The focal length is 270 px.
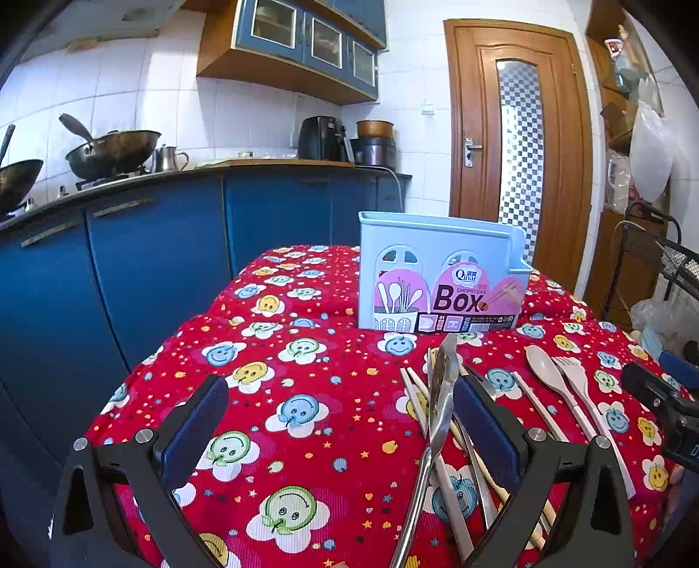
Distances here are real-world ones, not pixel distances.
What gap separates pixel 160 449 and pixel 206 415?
2.9 cm

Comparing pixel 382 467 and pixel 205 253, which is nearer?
pixel 382 467

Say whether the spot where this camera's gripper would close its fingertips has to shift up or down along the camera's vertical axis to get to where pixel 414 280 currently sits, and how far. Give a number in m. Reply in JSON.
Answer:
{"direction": "up", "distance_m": 0.052}

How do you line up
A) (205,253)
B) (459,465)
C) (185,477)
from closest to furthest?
(185,477)
(459,465)
(205,253)

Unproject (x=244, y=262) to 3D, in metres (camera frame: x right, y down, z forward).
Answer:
(-0.293, -0.110, 0.761)

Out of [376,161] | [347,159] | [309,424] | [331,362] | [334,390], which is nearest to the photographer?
[309,424]

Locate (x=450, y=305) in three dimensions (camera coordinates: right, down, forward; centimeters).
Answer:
(10.4, 0.5, 24.8)

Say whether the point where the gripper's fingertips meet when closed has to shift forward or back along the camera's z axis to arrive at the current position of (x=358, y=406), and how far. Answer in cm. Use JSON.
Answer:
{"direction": "forward", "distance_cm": 4.4}

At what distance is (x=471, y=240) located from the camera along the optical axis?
0.221 meters

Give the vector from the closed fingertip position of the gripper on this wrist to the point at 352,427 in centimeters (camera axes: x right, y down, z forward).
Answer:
(0.6, 4.6, 2.7)

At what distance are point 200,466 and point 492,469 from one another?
148 millimetres

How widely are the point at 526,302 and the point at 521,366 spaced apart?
162 millimetres

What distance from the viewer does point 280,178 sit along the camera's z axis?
77.9 centimetres

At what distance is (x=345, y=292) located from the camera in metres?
0.348

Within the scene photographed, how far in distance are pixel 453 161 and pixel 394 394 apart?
5.151ft

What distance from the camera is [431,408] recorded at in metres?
0.158

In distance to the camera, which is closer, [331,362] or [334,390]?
[334,390]

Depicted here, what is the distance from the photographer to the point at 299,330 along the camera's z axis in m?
0.263

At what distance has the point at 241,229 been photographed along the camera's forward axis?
719mm

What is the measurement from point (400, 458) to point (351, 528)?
51 mm

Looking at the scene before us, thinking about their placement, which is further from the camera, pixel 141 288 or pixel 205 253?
pixel 205 253

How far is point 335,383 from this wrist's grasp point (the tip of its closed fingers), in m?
0.071

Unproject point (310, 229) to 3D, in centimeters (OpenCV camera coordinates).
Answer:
(-12.1, -25.6, 96.4)

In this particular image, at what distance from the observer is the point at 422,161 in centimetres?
145.2

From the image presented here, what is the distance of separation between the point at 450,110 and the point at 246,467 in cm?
177.0

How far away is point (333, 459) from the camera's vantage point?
0.443ft

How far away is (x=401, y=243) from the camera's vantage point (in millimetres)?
229
